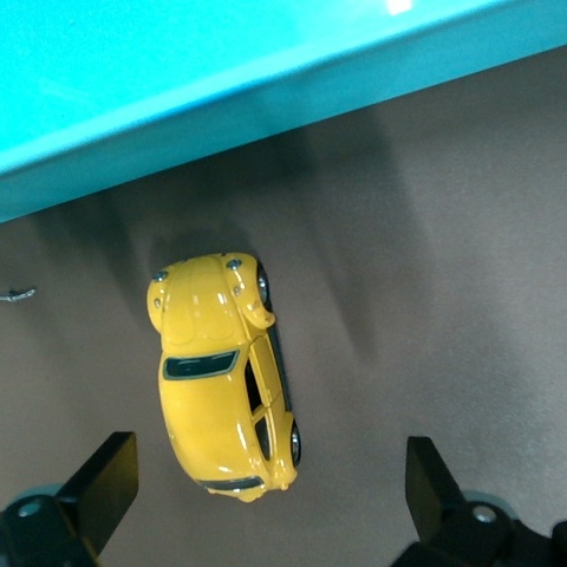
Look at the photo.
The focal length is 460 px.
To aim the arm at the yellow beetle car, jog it 1.8 cm left and 2.7 cm up.
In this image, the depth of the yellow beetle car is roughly 16.6 cm.
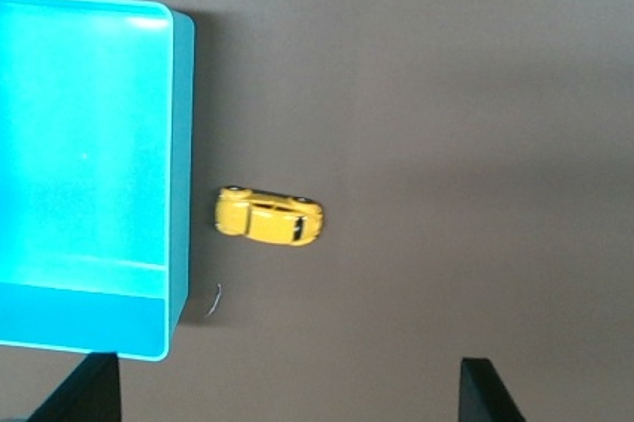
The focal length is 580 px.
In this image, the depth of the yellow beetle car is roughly 56.2 cm.
